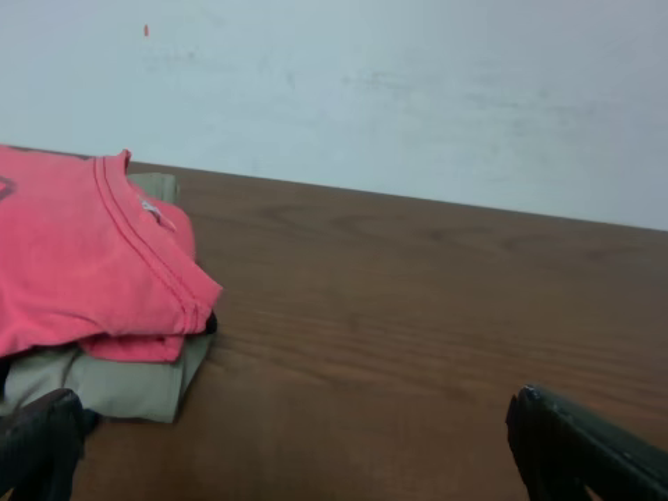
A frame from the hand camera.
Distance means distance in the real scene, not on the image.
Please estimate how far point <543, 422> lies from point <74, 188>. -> 28.4 cm
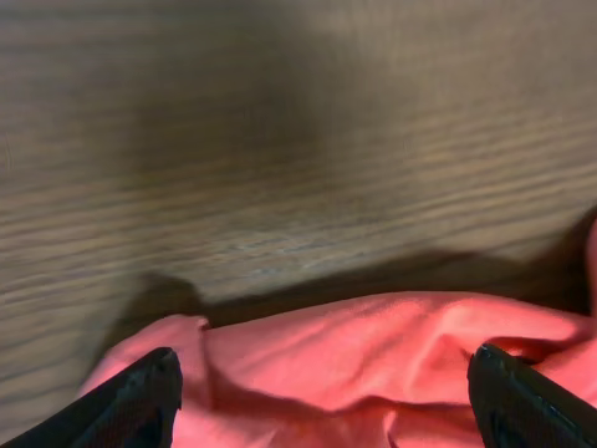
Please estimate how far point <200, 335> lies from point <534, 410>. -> 13.1 cm
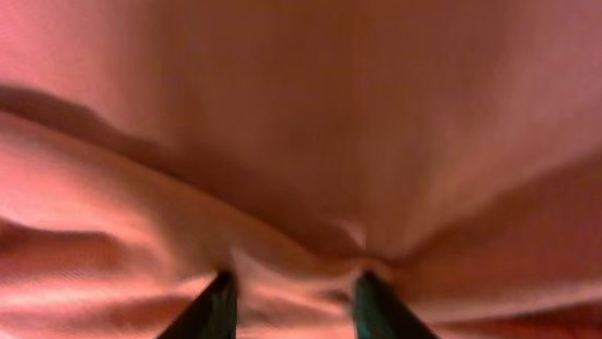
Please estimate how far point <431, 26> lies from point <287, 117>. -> 3.5 cm
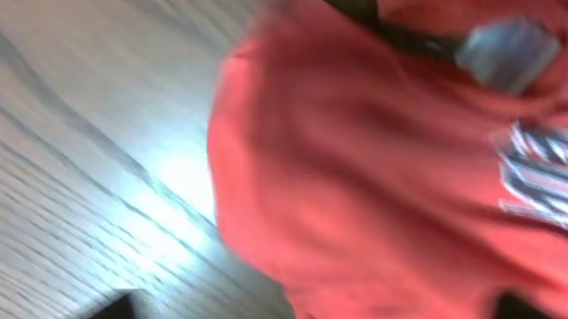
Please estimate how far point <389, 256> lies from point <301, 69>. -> 10.1 cm
